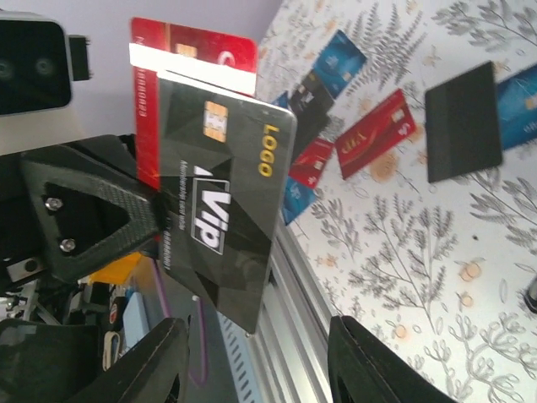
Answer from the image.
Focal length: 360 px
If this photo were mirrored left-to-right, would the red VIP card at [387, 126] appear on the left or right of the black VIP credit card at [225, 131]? Left.
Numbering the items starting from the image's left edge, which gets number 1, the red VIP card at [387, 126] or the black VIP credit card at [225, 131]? The black VIP credit card.
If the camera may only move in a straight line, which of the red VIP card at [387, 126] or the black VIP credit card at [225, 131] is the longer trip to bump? The red VIP card.
